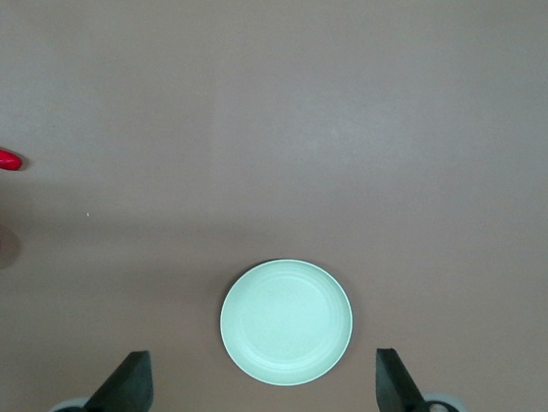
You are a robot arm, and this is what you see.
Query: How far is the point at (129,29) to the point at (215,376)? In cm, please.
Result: roughly 60 cm
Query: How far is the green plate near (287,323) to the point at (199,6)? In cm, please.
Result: roughly 54 cm
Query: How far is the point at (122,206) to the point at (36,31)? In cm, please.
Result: roughly 30 cm
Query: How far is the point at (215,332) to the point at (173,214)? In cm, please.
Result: roughly 22 cm
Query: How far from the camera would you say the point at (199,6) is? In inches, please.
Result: roughly 24 in
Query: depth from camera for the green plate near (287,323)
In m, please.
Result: roughly 0.65 m
